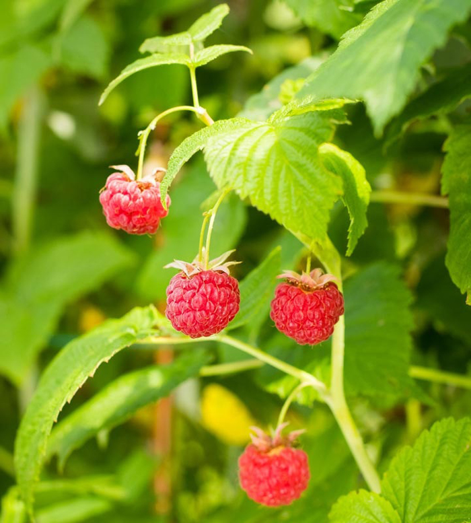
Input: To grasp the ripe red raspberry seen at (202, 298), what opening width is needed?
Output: 2.1 cm
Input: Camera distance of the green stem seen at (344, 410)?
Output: 28.9 cm
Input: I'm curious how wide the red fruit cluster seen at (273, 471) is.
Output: 2.0 cm
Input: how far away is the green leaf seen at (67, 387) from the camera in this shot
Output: 29.1 cm
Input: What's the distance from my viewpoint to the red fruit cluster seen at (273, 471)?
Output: 29.4 cm
